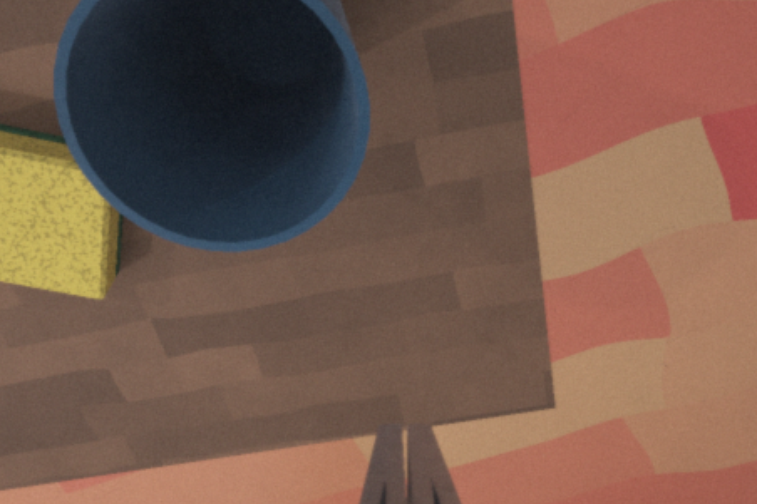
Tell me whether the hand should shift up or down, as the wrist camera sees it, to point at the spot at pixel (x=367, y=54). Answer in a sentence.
In the wrist camera frame, the gripper points at the spot at pixel (x=367, y=54) by going up.
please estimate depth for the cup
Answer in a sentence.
The z-distance from the camera to the cup is 27.3 cm.
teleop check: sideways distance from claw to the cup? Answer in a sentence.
The side-to-side move that centers the gripper on the cup is 6.1 cm to the left.
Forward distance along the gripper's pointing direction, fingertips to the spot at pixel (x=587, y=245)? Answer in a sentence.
The forward distance from the fingertips along the approach axis to the spot at pixel (x=587, y=245) is 20.2 cm.
